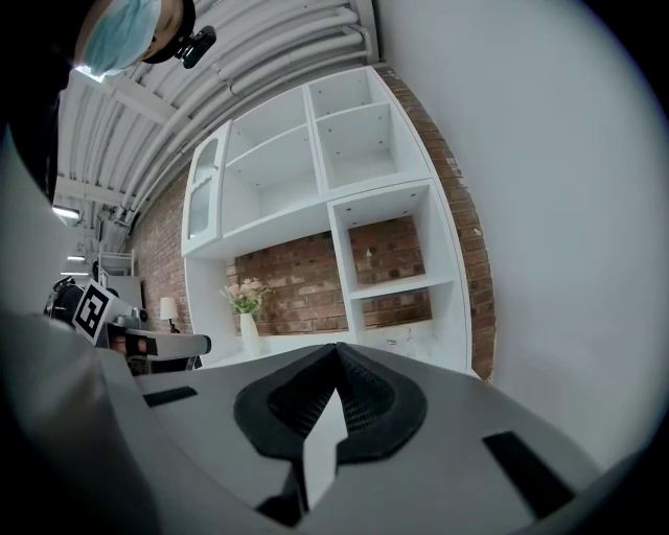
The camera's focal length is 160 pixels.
what is the distance from camera to the spot at (417, 342) minus the distance to the spot at (312, 134)
I need it in mm. Number only. 90
In this picture, how far from the camera is the spot at (382, 250), in mm? Number only. 667
Which is nearer to the camera, would you say: the spot at (372, 225) or the spot at (373, 194)? spot at (373, 194)
Check whether the distance from the camera to the spot at (243, 316) is below 1300 millimetres. Reply YES or NO. YES
